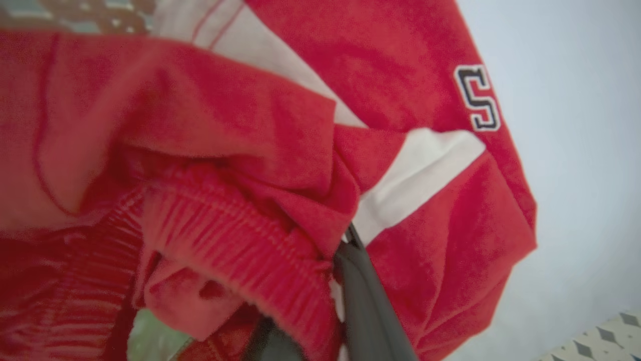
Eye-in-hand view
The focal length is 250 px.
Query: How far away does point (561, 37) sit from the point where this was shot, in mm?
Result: roughly 91 mm
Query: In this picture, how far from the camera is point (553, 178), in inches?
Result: roughly 4.2 in
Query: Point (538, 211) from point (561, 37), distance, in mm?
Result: roughly 73 mm
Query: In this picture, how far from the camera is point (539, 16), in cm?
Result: roughly 9.0 cm
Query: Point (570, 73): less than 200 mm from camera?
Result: yes
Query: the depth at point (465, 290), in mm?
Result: roughly 99 mm
